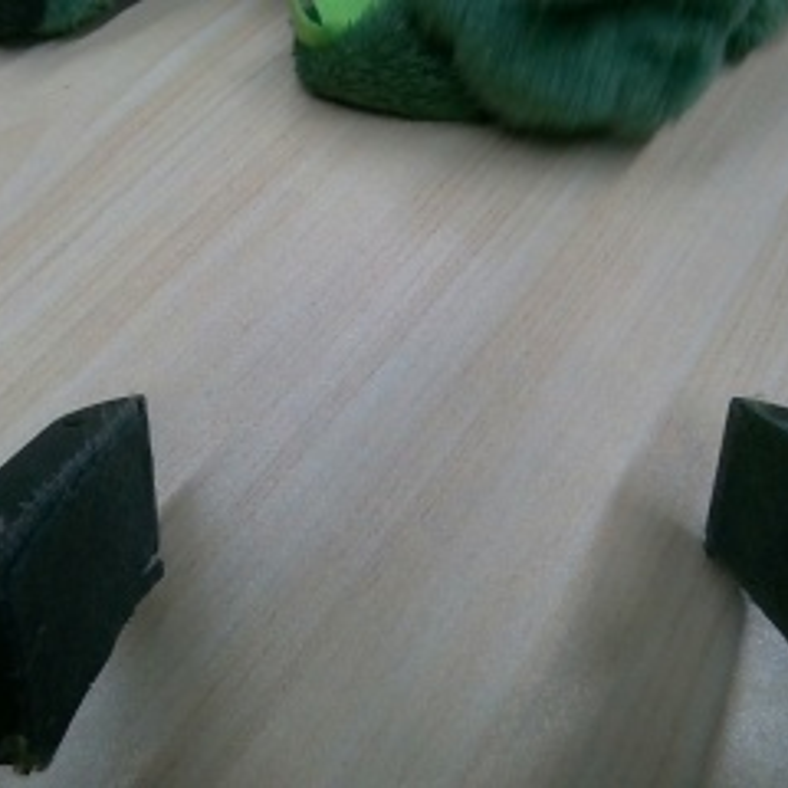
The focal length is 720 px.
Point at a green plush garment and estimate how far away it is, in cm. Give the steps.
Pixel: (553, 67)
Opposite edges: (297, 68), (720, 68)
Apparent size = 720 − 297 = 423 px
Physical size ≈ 7.8 cm
Distance from the camera = focal length × physical size / apparent size = 720 × 7.8 / 423 = 13.3 cm
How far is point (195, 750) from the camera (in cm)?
9.1
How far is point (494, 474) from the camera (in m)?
0.109
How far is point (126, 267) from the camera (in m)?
0.127
